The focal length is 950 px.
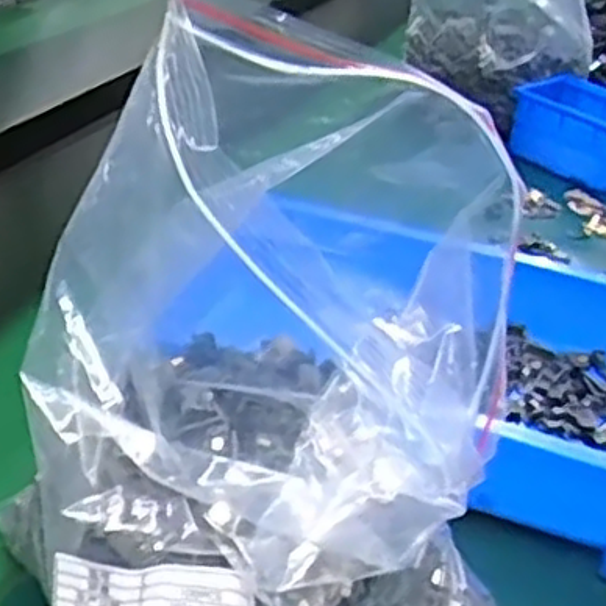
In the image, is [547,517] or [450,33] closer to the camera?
[547,517]

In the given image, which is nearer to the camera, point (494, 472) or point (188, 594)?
point (188, 594)

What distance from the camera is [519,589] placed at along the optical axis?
46.6 cm

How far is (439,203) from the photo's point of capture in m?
0.38

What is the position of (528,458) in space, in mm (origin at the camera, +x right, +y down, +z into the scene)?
(111, 76, 472)

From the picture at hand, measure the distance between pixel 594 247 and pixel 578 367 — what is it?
0.881 feet

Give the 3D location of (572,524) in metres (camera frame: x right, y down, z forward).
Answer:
(0.136, 0.111, 0.487)

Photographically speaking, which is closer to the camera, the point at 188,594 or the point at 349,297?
the point at 188,594

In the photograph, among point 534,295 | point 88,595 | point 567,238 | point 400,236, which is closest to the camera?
point 88,595

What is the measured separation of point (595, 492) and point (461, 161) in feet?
0.66

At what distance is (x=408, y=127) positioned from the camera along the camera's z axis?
350 mm

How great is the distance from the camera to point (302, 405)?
0.40 meters

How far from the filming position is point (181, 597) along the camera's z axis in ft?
1.09

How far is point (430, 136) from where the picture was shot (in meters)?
0.35

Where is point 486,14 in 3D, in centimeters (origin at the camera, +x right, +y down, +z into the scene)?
(20.5, -32.2, 104.6)

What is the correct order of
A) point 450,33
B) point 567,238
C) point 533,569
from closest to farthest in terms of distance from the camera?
1. point 533,569
2. point 567,238
3. point 450,33

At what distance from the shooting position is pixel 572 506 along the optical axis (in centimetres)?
48.1

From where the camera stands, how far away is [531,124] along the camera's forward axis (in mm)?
982

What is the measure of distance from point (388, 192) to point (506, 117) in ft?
2.33

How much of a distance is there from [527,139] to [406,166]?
2.211 feet

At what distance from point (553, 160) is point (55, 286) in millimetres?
727

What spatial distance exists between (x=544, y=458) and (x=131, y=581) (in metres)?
0.22

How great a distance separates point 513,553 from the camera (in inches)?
19.04
